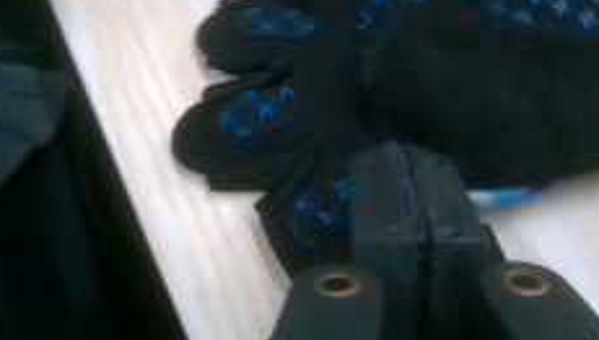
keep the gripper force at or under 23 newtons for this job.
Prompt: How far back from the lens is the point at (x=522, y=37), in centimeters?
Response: 12.5

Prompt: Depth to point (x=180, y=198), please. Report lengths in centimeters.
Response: 12.5

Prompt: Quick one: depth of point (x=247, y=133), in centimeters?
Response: 12.6

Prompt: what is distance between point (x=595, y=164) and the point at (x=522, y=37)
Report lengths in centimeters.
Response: 3.3

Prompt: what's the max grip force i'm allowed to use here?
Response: 23 newtons

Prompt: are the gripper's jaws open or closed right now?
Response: closed, or very nearly

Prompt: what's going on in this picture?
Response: a dark gripper is held over black gloves with blue patterned patches, lying on a pale wooden surface with some dark fabric off to the left.

